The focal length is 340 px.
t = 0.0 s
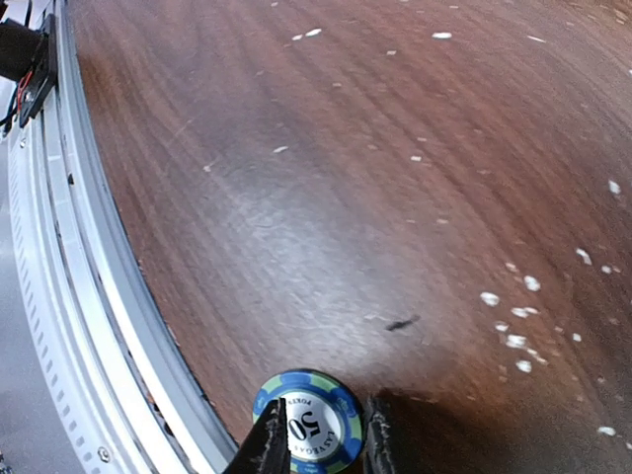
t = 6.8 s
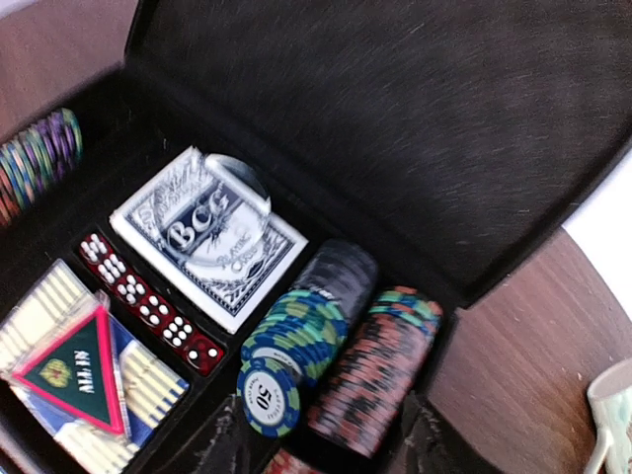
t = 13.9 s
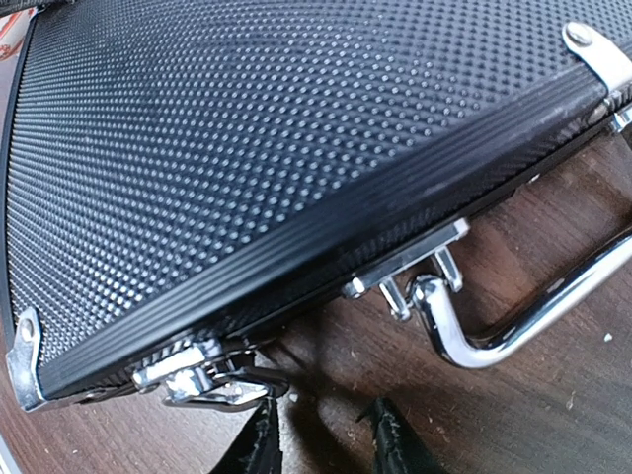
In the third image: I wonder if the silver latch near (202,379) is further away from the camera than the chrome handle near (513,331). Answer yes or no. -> no
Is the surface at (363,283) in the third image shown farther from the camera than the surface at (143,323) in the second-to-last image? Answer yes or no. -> no
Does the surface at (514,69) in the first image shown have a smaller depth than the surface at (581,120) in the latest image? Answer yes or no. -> no
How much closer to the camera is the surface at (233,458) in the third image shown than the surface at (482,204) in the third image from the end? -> 2.8 centimeters
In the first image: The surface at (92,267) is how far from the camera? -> around 15.5 centimeters
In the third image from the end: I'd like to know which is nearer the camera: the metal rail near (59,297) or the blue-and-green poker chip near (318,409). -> the blue-and-green poker chip
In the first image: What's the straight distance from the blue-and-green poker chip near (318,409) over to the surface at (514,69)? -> around 12.4 centimeters
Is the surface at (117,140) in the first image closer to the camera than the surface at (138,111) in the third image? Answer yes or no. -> no
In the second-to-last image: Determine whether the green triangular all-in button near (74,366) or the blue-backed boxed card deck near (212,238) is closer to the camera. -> the green triangular all-in button
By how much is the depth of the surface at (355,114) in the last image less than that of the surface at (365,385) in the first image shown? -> 4.7 centimeters
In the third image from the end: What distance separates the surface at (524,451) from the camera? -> around 7.3 centimeters
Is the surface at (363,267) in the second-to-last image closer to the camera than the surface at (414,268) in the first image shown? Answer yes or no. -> no
